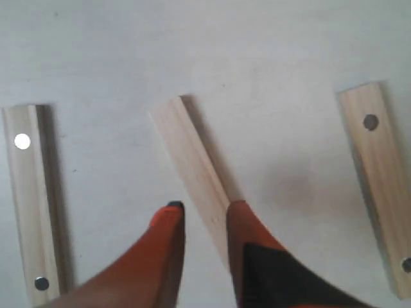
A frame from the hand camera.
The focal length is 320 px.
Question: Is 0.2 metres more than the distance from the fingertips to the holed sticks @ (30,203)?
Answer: yes

